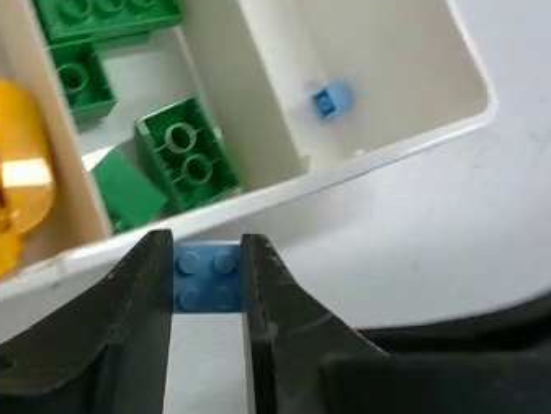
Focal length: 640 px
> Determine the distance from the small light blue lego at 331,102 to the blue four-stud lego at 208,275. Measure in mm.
210
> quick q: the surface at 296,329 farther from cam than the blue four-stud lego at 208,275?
no
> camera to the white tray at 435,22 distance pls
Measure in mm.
289
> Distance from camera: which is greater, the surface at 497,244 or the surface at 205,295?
surface at 497,244
